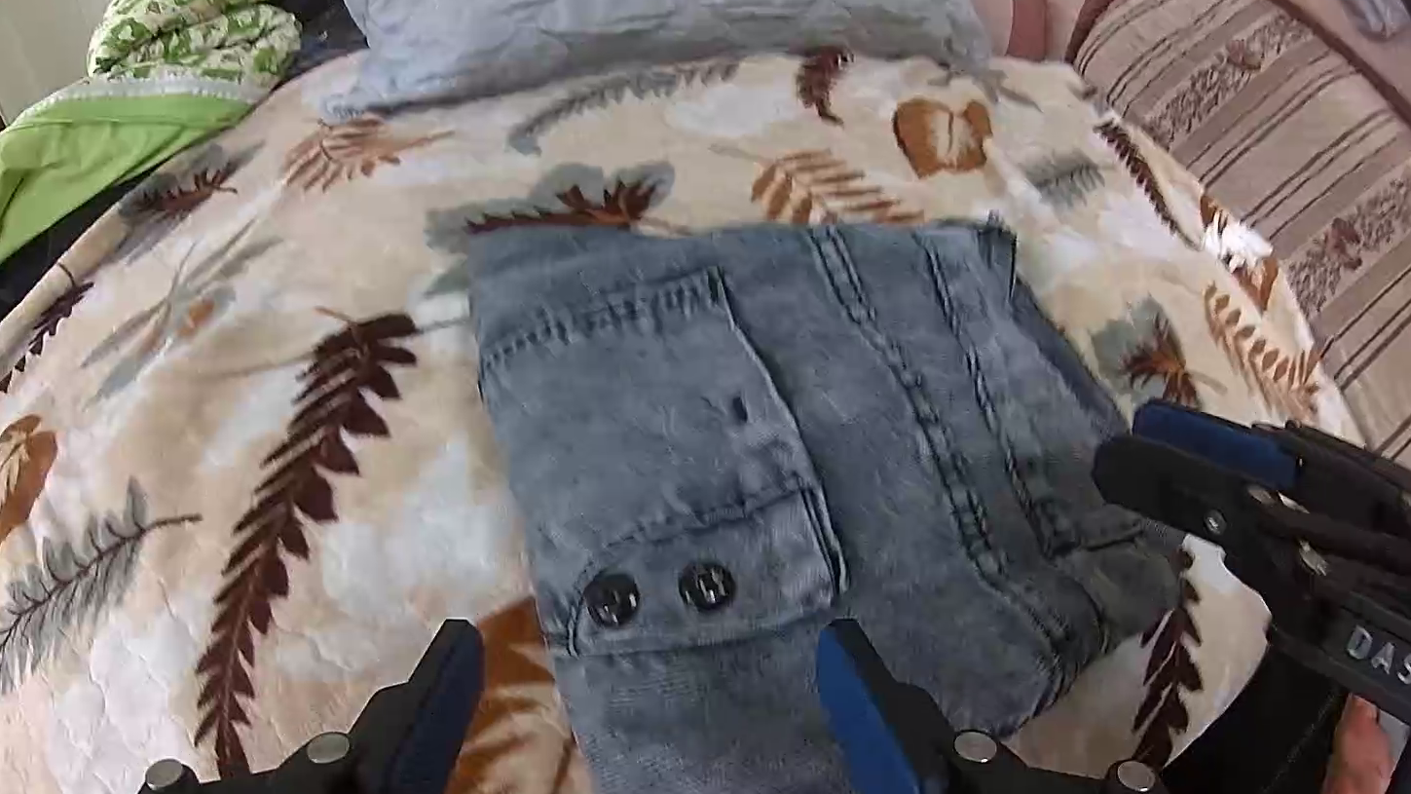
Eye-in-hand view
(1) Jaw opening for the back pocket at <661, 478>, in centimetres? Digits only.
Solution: 8.4
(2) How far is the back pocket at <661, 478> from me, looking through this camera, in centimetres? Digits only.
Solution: 16.6
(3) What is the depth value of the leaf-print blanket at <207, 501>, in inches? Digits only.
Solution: 8.1
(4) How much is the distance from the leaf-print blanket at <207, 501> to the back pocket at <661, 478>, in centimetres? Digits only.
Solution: 19.7
